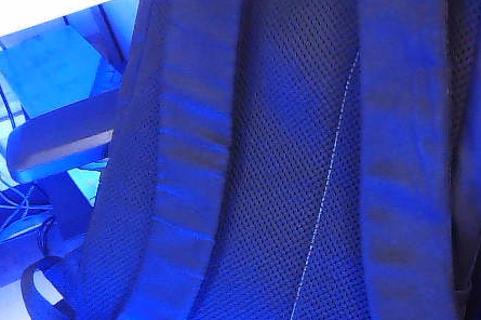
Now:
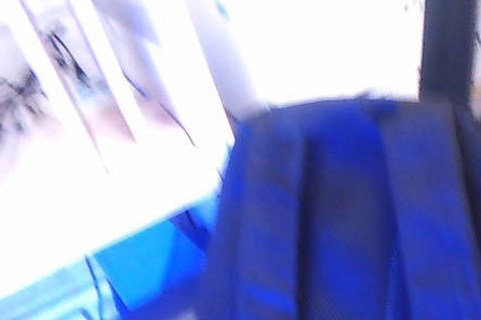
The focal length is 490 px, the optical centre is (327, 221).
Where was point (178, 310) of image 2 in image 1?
[94, 128]
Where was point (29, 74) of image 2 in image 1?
out of view
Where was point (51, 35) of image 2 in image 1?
out of view
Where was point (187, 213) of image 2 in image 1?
[114, 39]
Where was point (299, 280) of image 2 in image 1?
[237, 93]
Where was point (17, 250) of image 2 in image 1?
out of view
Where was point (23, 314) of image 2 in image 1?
out of view
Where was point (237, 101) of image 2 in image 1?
out of view
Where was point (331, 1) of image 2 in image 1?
out of view
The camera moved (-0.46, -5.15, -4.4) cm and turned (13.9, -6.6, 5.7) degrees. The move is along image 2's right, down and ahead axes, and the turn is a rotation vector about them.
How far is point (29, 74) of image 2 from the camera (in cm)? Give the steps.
Match in image 1: out of view, so can't triangulate
Estimated depth ≈ 91.4 cm
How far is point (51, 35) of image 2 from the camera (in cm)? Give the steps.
Match in image 1: out of view, so can't triangulate
Estimated depth ≈ 89.5 cm
